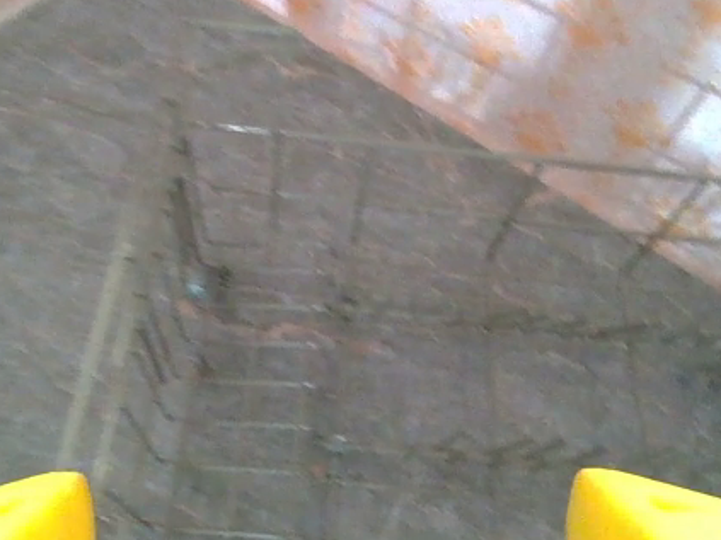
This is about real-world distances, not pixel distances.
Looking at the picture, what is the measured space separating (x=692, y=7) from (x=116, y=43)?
0.526 metres

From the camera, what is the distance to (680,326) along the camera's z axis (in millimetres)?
573

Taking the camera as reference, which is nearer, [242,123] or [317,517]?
[317,517]

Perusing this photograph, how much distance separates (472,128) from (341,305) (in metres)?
0.237

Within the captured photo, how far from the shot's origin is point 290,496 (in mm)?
466

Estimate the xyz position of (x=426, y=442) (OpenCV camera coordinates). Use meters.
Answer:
(0.049, 0.127, 0.498)

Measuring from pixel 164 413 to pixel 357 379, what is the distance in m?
0.146

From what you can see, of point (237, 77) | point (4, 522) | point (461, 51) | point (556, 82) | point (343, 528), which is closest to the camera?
point (4, 522)

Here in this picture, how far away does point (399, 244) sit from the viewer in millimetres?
582

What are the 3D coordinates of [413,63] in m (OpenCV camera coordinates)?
(0.051, -0.203, 0.651)

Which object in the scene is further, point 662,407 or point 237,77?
point 237,77

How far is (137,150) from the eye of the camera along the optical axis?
0.602m

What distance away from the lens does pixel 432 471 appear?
487 mm

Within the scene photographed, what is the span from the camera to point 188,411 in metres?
0.487

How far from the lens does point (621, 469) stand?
1.653ft

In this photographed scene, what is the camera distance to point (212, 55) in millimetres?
674

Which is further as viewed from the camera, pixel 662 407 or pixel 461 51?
pixel 461 51

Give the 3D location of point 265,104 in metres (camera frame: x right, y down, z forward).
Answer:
(-0.094, -0.163, 0.647)

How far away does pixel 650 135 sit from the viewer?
0.549 metres

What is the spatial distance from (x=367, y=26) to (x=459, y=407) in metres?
0.380

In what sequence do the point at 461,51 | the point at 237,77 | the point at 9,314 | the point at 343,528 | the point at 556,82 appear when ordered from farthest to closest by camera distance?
the point at 237,77 → the point at 461,51 → the point at 556,82 → the point at 9,314 → the point at 343,528

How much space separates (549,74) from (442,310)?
221 millimetres

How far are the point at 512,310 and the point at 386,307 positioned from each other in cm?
10.6
